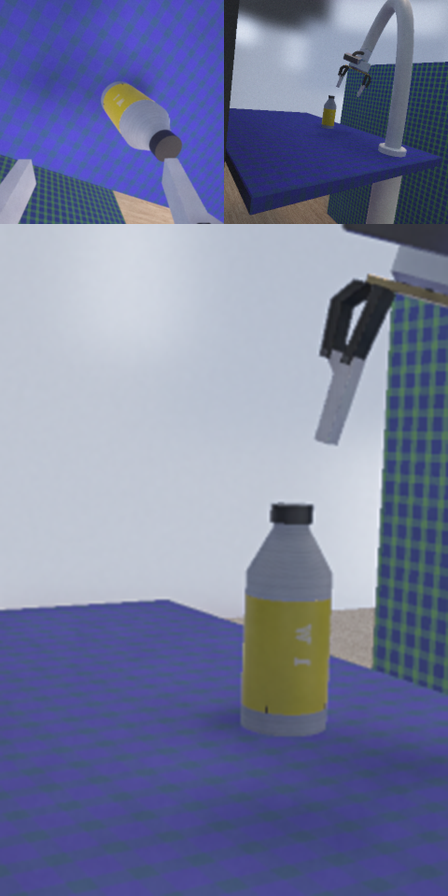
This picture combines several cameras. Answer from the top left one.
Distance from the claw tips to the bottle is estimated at 8.8 centimeters.
